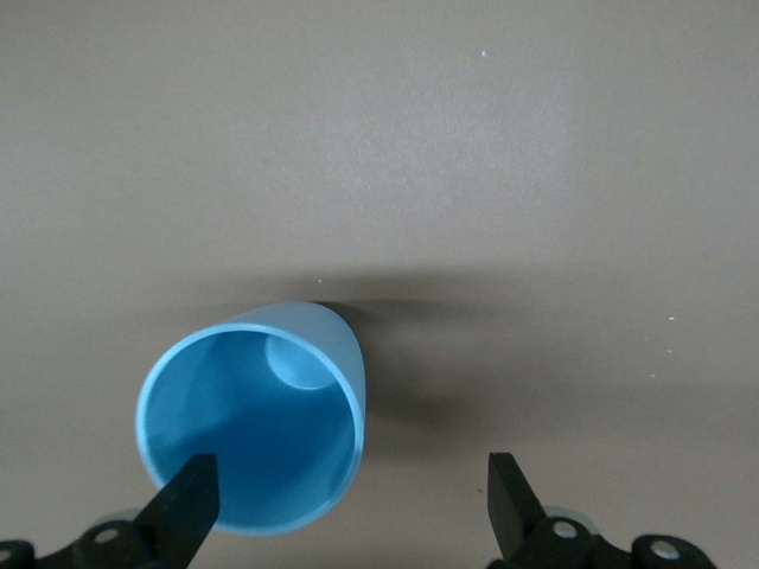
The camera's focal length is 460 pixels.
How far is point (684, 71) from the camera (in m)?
0.233
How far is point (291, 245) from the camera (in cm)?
25.5
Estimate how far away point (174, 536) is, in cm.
12.0
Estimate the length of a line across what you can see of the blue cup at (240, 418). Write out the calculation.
Actual size ≈ 7.9 cm
Edges: (136, 418), (364, 418)
Apparent size = 364 - 136 = 228 px
